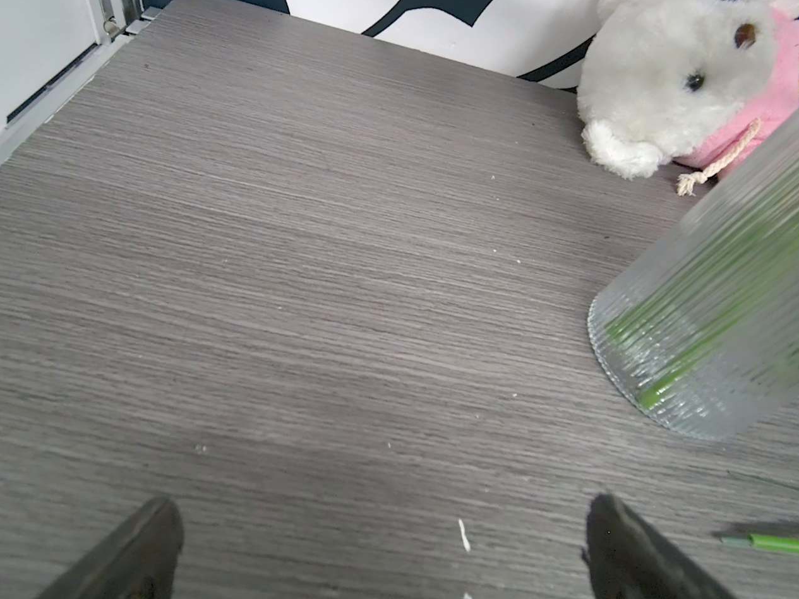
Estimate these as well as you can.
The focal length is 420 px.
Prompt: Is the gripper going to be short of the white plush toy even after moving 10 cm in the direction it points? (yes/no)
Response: yes

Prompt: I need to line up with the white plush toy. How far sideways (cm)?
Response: right 22.3 cm

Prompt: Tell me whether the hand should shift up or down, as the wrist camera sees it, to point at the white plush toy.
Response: up

